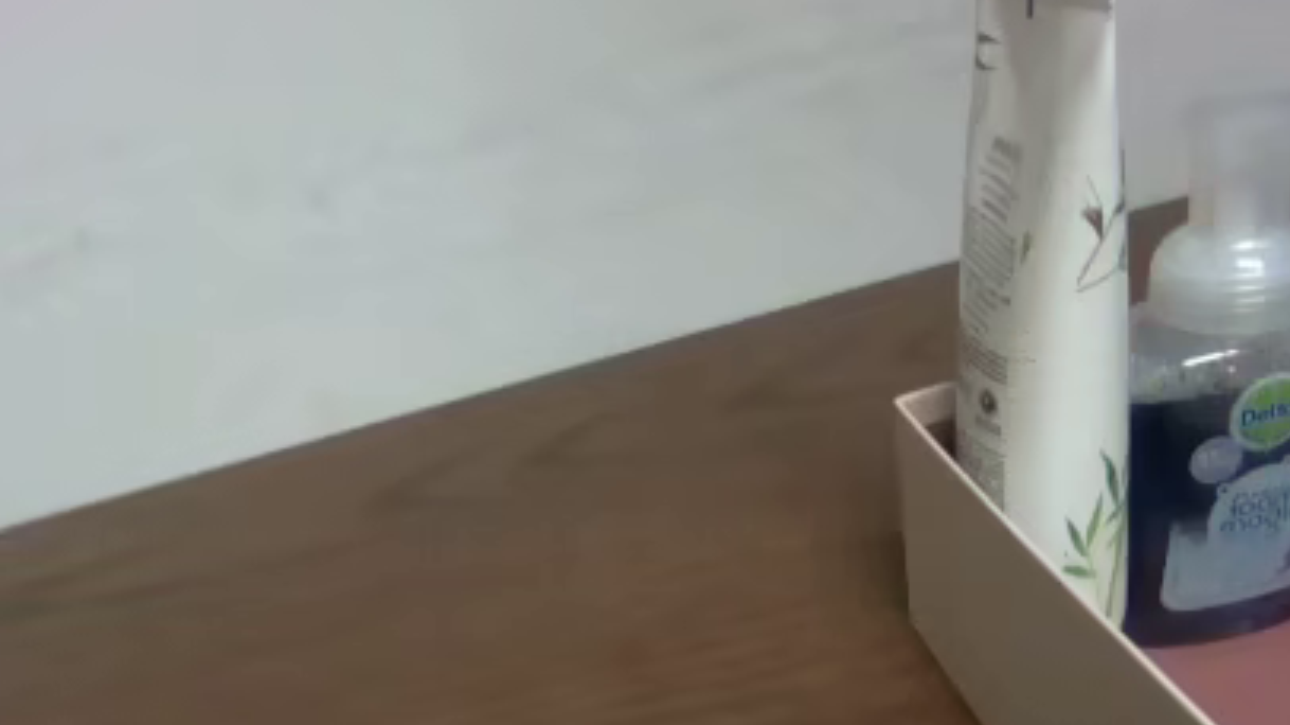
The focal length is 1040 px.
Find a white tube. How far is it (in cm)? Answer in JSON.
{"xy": [1043, 170], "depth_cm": 23.4}
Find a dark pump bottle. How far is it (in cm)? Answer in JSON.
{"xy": [1256, 348], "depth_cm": 28.2}
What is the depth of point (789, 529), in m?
0.44
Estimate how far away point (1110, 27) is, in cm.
21.1
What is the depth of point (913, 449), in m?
0.32
